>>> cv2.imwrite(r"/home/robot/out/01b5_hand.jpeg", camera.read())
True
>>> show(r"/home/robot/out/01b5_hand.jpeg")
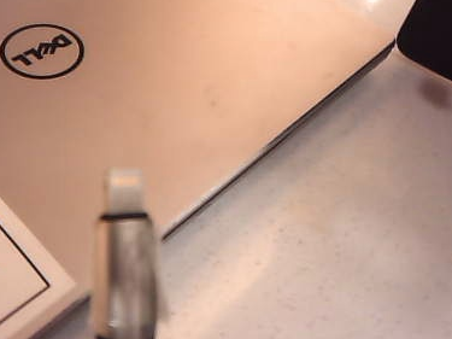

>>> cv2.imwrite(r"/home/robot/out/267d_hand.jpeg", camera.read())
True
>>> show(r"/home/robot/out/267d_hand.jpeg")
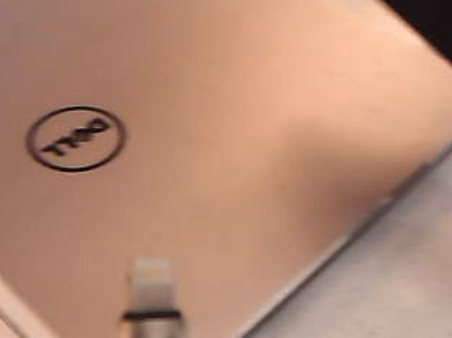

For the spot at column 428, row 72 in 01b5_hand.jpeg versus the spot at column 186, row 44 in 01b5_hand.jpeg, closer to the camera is the spot at column 186, row 44 in 01b5_hand.jpeg.
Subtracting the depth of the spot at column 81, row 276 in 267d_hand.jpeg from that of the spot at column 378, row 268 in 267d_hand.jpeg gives 1.4 inches.
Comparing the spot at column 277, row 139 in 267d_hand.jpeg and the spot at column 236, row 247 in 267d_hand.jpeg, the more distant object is the spot at column 277, row 139 in 267d_hand.jpeg.
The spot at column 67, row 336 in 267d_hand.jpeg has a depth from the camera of 8.5 inches.
